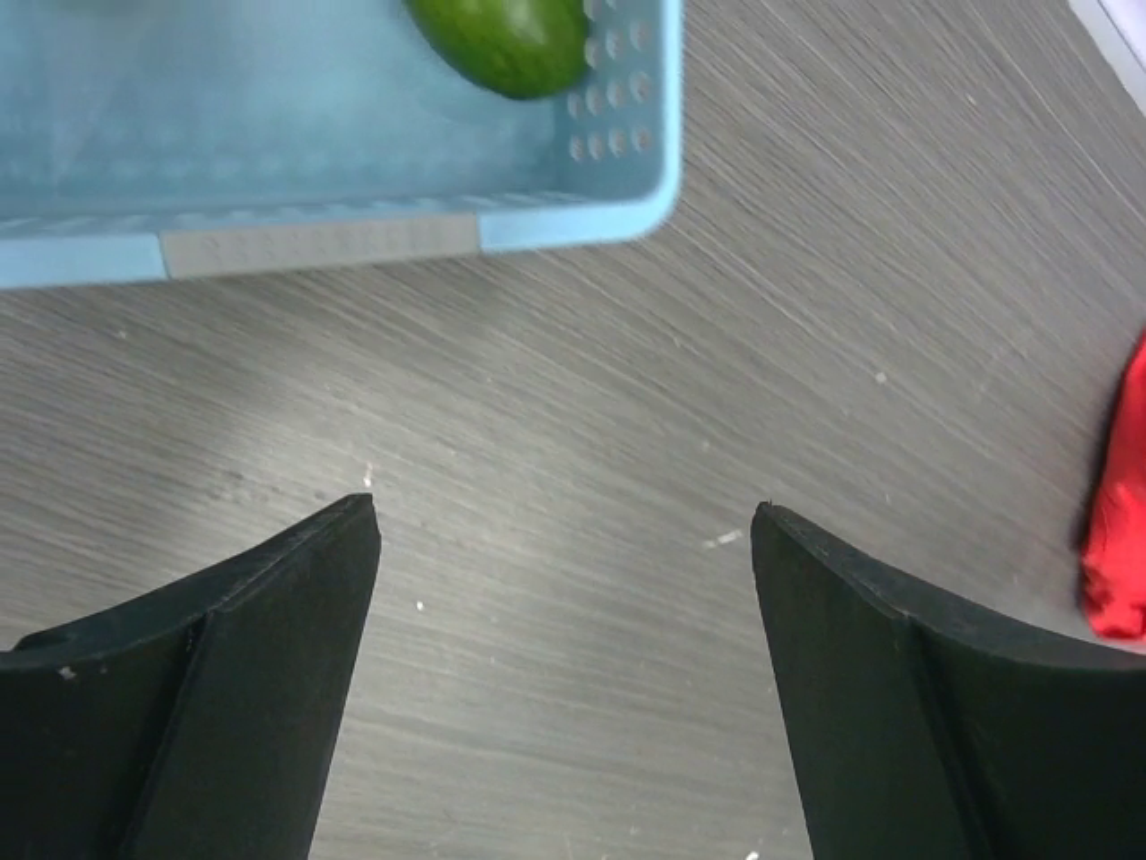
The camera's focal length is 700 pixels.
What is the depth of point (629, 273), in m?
0.306
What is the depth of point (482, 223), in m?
0.195
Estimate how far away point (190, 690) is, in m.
0.076
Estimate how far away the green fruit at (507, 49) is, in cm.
23.0
